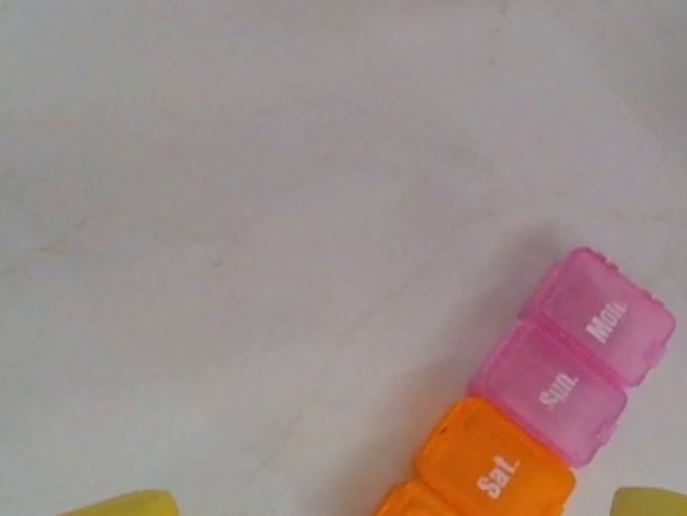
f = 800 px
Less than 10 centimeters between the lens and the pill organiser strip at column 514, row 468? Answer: No
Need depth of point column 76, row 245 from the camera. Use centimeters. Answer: Around 24.3 centimeters
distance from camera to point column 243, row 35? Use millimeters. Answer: Around 266 millimeters
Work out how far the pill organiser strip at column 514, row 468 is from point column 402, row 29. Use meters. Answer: Around 0.149 meters
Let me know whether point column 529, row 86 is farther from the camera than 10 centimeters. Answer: Yes
